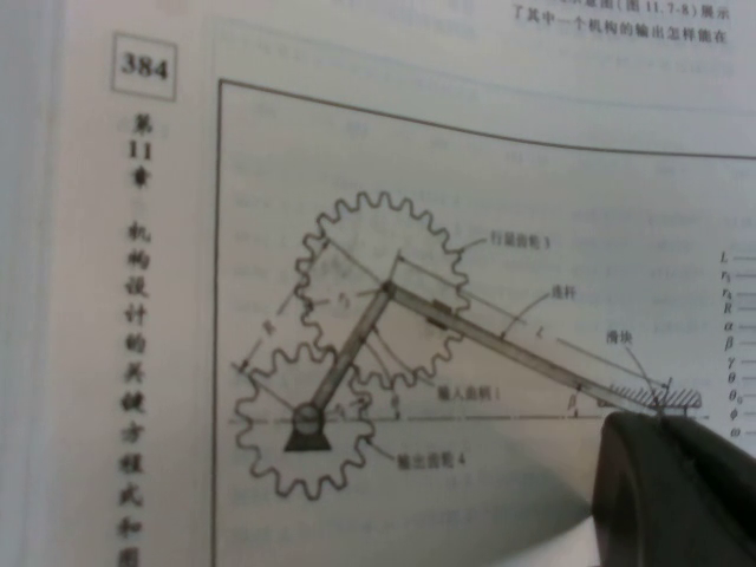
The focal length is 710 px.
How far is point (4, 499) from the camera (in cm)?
9.4
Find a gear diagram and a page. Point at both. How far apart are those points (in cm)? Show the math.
Gear diagram: pixel (268, 418), depth ~ 10.6 cm
Page: pixel (379, 245), depth ~ 12.0 cm
Difference across the image ~ 3.2 cm
Depth difference = 12.0 - 10.6 = 1.4 cm
Straight-line distance = sqrt(difference across the image**2 + depth difference**2) = sqrt(3.2**2 + 1.4**2) = 3.5 cm
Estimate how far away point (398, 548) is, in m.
0.110
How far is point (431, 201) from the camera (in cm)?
12.6
